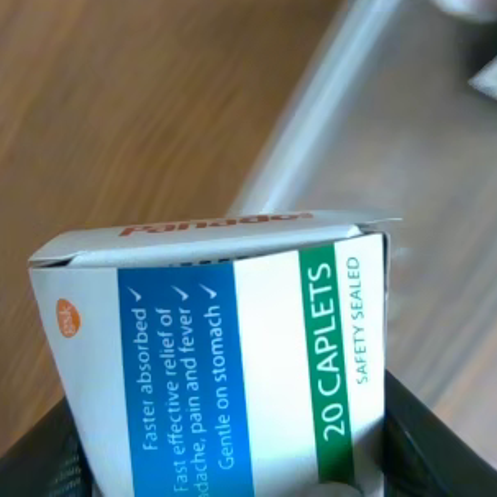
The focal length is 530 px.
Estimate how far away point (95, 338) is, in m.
0.07
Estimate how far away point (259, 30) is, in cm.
27.8
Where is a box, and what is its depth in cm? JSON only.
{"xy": [215, 315], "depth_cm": 6.4}
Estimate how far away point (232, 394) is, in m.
0.07
